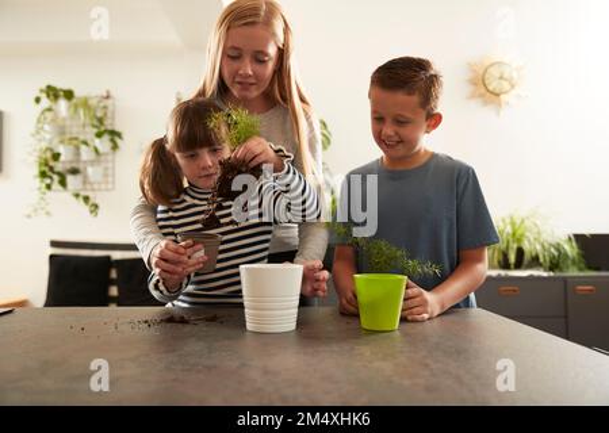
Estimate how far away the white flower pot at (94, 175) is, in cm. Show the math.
Edges: (95, 164), (95, 183)
Real size ≈ 12.9 cm
Apparent size = 183 − 164 = 19 px
Focal length ≈ 520 px
Distance from the camera = focal length × real size ÷ apparent size = 520 × 12.9 ÷ 19 = 353.1 cm
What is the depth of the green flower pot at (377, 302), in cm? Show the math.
Edges: (380, 273), (380, 331)
Real size ≈ 9.2 cm
Apparent size = 331 − 273 = 58 px
Distance from the camera = focal length × real size ÷ apparent size = 520 × 9.2 ÷ 58 = 82.5 cm
